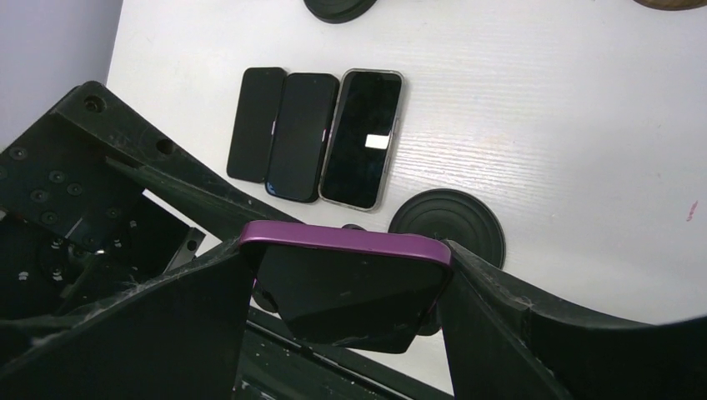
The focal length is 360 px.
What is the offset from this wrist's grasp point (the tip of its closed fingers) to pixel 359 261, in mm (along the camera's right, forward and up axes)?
(5, -38, -1)

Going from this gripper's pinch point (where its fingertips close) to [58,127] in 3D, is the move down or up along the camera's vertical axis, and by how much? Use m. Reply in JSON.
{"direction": "up", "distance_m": 0.049}

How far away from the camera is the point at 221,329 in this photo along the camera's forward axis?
10.4 centimetres

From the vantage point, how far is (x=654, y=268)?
0.923ft

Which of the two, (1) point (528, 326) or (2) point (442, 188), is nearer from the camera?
(1) point (528, 326)

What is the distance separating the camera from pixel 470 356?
102 mm

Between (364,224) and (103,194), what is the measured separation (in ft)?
0.855

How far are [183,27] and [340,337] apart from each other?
1.843 ft

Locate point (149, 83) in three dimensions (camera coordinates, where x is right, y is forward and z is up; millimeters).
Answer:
(-322, 571, 183)

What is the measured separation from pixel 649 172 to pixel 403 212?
20.7cm

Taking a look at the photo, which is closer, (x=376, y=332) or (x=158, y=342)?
(x=158, y=342)

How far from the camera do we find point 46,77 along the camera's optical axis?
0.600 m

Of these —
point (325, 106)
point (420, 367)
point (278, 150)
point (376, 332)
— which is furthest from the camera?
point (278, 150)

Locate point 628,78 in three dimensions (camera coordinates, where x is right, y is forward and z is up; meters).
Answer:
(0.232, 0.297, 0.100)

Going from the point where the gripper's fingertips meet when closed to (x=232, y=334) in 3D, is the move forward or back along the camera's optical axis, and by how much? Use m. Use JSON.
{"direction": "back", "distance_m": 0.035}

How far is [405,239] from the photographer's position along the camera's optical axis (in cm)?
11.1

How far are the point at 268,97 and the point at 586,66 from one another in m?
0.339

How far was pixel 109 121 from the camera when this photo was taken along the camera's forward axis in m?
0.158

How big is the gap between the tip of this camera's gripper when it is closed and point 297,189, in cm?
28.3

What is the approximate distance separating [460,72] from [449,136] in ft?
0.211

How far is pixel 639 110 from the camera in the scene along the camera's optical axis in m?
0.292

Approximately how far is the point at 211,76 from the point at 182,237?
1.244ft

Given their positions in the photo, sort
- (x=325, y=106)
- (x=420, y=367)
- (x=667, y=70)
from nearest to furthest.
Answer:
1. (x=667, y=70)
2. (x=420, y=367)
3. (x=325, y=106)

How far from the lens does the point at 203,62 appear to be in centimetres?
52.0

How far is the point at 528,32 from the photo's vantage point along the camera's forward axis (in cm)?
33.2

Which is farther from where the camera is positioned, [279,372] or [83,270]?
[279,372]

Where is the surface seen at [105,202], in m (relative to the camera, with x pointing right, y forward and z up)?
(-0.119, 0.173, -0.002)
